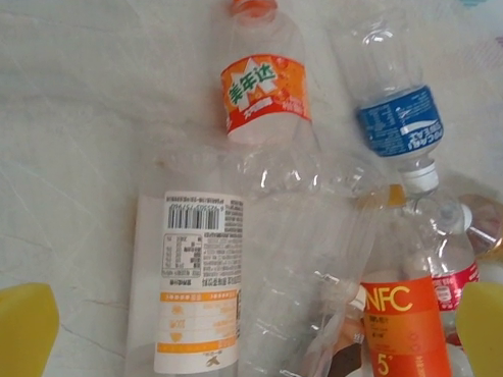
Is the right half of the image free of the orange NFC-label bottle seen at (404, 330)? no
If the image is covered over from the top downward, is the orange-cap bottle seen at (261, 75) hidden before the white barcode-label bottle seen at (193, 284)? yes
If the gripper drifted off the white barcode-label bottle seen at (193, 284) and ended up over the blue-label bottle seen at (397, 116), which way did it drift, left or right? right
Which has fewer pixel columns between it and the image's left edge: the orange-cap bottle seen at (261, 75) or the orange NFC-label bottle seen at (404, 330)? the orange-cap bottle
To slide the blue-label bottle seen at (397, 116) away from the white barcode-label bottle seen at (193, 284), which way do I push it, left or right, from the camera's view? right
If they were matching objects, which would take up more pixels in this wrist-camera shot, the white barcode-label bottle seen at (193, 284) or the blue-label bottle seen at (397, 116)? the white barcode-label bottle
